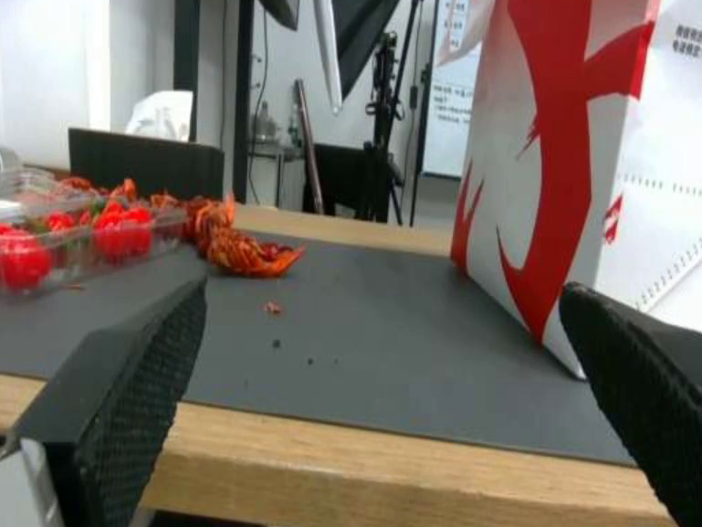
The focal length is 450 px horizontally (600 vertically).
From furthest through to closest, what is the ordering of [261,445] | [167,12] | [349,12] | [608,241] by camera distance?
[349,12] → [167,12] → [608,241] → [261,445]

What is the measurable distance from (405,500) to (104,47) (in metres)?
0.871

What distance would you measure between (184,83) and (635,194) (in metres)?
0.905

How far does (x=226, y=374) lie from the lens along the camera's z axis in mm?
232

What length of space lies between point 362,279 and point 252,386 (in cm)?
22.9

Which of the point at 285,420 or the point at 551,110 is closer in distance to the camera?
the point at 285,420

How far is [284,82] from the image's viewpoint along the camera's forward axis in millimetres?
2791

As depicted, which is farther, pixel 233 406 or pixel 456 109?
pixel 456 109

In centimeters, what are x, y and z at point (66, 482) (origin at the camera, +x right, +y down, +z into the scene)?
(-4.5, 2.6, 6.9)

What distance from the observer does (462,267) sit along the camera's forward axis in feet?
1.627

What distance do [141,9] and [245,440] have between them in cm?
93.4

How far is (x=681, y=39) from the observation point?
0.819 feet

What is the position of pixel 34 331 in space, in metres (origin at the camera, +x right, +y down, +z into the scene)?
(-0.186, 0.030, 0.256)

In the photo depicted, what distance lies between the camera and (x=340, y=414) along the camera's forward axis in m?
0.206

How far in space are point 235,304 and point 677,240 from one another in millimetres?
294

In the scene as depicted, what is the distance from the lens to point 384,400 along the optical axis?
222 mm

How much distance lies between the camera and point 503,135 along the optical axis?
1.270 ft

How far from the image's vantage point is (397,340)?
0.983 ft

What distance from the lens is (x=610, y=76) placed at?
26.4cm

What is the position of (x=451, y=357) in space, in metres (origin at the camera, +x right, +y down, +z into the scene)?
(0.064, 0.045, 0.283)

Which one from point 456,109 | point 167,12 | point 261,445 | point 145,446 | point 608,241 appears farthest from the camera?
point 456,109

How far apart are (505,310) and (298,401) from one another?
0.242 meters

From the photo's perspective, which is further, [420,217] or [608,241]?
[420,217]
